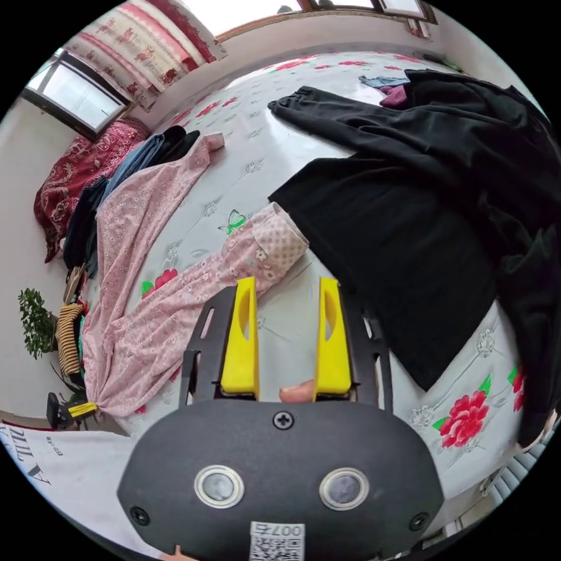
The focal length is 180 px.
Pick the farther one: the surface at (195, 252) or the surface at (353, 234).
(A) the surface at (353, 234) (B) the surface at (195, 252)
B
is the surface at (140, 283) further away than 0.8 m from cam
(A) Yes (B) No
B
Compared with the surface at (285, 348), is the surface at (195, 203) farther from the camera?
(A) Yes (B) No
A
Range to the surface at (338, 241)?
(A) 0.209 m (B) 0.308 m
A
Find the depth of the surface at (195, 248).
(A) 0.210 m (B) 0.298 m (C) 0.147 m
B
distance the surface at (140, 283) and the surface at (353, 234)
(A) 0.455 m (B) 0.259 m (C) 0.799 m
A
